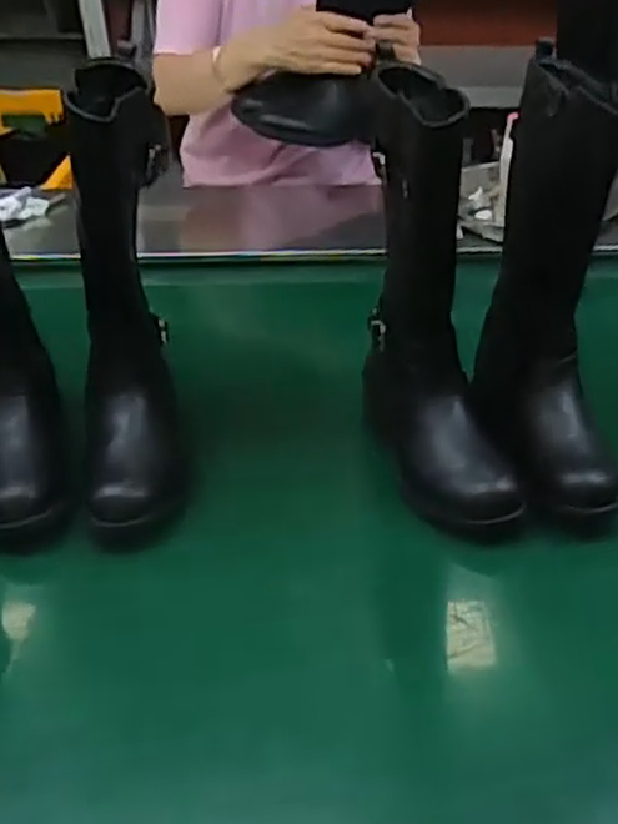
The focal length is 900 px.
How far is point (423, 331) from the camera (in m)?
0.671
